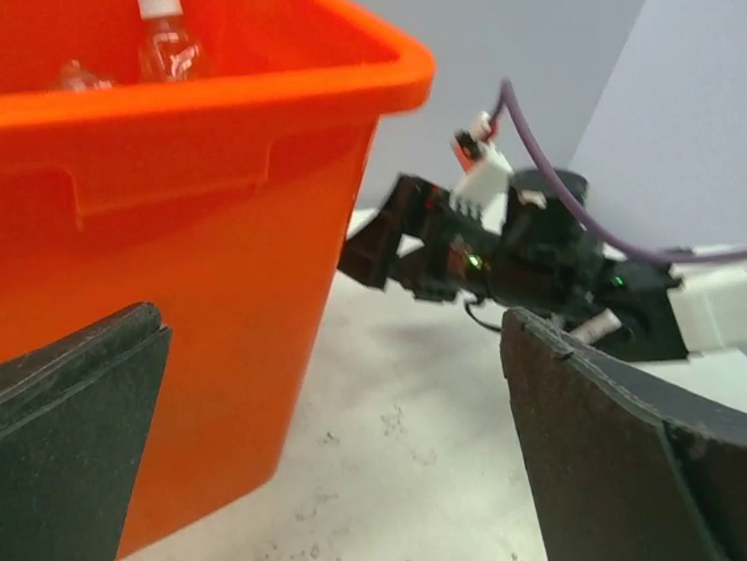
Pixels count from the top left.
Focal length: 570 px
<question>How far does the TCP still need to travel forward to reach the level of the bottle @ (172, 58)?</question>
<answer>The bottle @ (172, 58) is 30.2 cm ahead.</answer>
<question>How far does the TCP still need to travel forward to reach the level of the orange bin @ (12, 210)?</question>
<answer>The orange bin is 5.6 cm ahead.</answer>
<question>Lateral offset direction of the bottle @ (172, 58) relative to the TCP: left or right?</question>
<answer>For the bottle @ (172, 58), it's left.</answer>
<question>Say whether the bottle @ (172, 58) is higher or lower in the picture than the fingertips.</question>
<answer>In the picture, the bottle @ (172, 58) appears higher than the fingertips.</answer>
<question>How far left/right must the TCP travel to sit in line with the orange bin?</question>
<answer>Something like 11.6 cm left.</answer>
